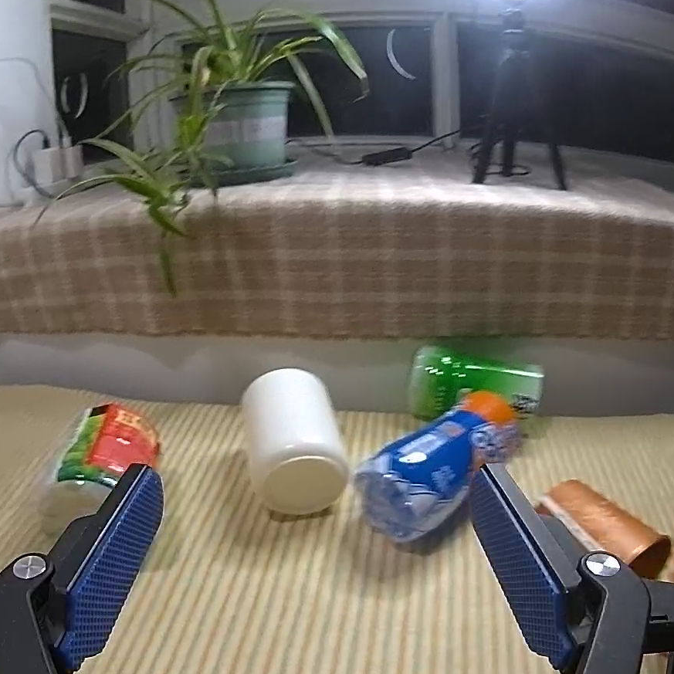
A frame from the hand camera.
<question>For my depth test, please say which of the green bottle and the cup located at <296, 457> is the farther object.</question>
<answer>green bottle</answer>
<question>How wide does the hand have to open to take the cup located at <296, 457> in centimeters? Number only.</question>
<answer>6.4</answer>
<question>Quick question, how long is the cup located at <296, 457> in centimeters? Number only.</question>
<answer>11.1</answer>
